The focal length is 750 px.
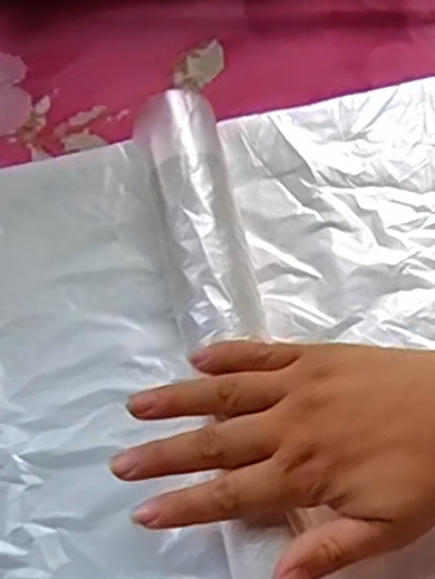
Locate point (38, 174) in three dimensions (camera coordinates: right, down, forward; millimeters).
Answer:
(-92, -59, 424)

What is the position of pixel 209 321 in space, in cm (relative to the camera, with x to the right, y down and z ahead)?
(-0.3, 1.5, 34.0)

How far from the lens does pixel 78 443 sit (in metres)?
0.36

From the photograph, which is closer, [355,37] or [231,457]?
[231,457]

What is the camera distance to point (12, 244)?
409 millimetres

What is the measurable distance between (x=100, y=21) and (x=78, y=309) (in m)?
0.18

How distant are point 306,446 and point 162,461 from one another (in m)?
0.06

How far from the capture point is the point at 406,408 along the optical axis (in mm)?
279

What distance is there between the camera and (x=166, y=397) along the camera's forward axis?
0.32m

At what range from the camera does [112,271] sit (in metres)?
0.40

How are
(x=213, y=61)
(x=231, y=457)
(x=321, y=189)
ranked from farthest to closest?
(x=213, y=61) → (x=321, y=189) → (x=231, y=457)

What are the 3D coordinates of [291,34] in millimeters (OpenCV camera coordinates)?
(44, -142, 438)

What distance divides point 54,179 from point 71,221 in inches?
1.09

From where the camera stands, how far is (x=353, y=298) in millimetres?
370

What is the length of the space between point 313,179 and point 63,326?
149 mm

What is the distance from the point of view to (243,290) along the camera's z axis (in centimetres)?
35.0

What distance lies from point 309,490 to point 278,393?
4.1cm

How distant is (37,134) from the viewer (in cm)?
44.2

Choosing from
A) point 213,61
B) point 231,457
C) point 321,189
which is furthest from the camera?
point 213,61

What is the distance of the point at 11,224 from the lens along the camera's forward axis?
0.41m

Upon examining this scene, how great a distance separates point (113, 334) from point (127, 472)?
0.09m

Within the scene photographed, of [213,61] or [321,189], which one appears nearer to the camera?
[321,189]
